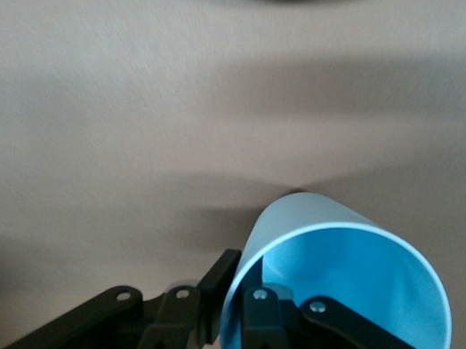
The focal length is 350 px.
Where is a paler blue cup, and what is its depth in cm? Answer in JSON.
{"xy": [317, 249], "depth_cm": 20.4}
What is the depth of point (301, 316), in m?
0.108
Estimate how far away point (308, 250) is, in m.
0.205
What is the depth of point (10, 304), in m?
0.226
